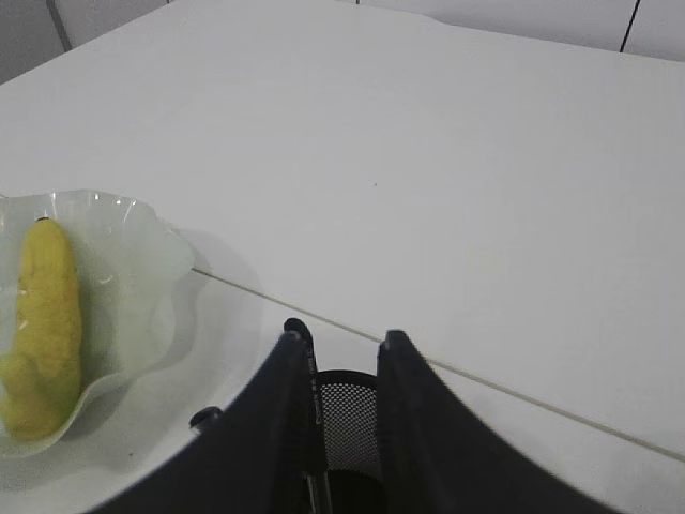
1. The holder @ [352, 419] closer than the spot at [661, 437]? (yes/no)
Yes
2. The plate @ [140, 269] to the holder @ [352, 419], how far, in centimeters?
22.0 centimeters
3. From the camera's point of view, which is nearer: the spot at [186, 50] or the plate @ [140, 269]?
The plate @ [140, 269]
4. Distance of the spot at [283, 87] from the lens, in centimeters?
65.3 centimeters
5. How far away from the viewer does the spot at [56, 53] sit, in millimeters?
1242 millimeters
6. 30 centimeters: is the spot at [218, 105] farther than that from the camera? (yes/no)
Yes
